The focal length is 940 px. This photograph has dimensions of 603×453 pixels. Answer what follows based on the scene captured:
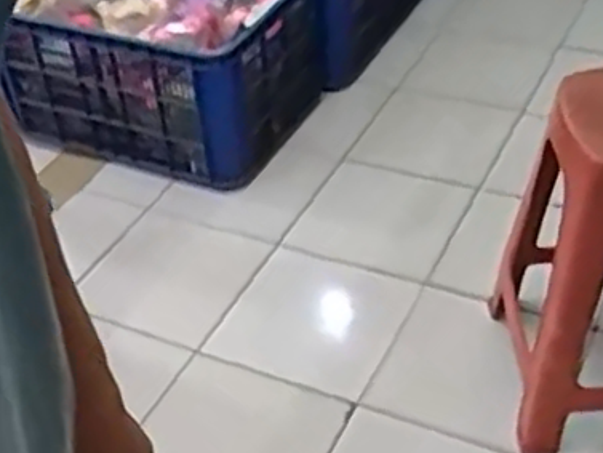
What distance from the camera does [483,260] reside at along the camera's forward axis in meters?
1.681

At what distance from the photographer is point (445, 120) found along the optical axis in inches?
82.51

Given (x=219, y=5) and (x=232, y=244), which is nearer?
(x=232, y=244)

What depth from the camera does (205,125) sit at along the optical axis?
1.750 m

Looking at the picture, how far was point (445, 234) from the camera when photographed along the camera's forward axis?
1794mm

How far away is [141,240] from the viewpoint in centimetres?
176.1

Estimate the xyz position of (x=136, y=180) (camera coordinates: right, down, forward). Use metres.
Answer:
(-0.331, -0.093, 1.891)

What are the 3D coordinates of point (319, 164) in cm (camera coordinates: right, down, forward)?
(3.8, -13.6, 205.7)

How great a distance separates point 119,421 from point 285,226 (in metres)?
1.275

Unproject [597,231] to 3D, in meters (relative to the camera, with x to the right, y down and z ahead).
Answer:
(0.378, 0.006, 1.209)

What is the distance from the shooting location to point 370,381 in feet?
4.893

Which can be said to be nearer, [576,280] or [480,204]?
[576,280]

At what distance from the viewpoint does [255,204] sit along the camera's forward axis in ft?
6.086

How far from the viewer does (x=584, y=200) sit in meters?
1.202

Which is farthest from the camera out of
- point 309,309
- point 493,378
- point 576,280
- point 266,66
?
point 266,66

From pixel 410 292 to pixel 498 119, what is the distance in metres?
0.635

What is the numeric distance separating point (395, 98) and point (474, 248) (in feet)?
1.753

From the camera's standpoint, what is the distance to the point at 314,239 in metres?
1.774

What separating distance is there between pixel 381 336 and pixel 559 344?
14.13 inches

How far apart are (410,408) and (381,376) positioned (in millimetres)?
93

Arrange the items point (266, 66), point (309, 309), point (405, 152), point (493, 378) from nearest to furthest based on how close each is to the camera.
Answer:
1. point (493, 378)
2. point (309, 309)
3. point (266, 66)
4. point (405, 152)

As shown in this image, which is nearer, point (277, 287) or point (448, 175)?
point (277, 287)

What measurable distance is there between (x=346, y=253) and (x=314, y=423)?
0.375 metres
